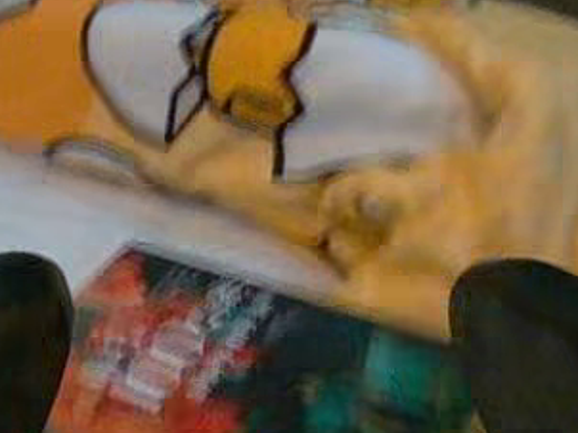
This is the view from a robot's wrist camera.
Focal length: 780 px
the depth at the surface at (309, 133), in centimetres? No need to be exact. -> The camera is 44 centimetres from the surface at (309, 133).
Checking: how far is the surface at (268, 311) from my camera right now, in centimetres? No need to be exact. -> It's 37 centimetres away.
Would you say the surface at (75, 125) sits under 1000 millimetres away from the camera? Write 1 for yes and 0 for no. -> 1
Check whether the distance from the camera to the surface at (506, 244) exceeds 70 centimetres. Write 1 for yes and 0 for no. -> 0
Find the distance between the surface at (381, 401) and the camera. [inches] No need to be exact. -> About 13 inches from the camera.
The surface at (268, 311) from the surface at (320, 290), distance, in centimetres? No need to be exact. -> My estimate is 4 centimetres.
